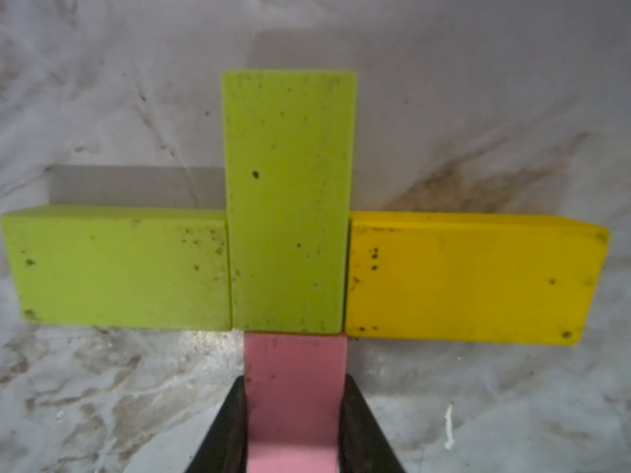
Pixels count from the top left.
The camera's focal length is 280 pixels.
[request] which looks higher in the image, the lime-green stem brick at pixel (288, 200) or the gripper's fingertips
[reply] the lime-green stem brick at pixel (288, 200)
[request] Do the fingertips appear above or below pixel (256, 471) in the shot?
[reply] above
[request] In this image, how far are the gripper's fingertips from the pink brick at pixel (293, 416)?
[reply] ~14 mm
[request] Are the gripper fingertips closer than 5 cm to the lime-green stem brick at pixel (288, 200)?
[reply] no
